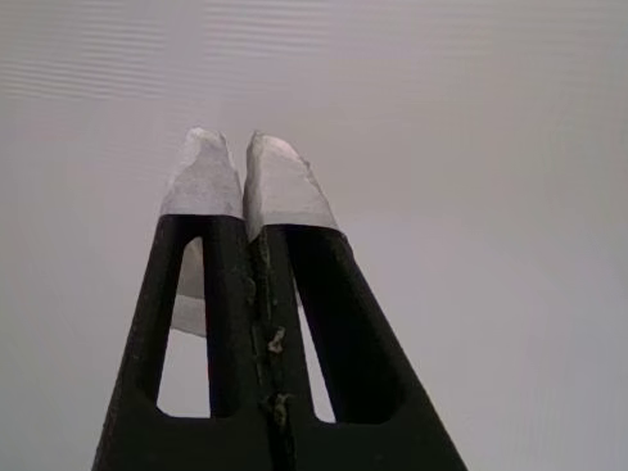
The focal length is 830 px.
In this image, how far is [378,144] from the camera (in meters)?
0.22

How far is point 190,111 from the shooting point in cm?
22.7

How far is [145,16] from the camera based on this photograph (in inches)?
8.47

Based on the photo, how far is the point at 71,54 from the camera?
0.23 m

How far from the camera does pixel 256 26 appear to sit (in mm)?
208

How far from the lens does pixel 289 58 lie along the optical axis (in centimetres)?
21.0

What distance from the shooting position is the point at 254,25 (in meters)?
0.21

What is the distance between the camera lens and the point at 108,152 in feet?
0.80

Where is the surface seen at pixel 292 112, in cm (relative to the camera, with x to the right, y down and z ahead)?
(-0.7, -3.3, 21.9)

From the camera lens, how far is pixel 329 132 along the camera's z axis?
219mm
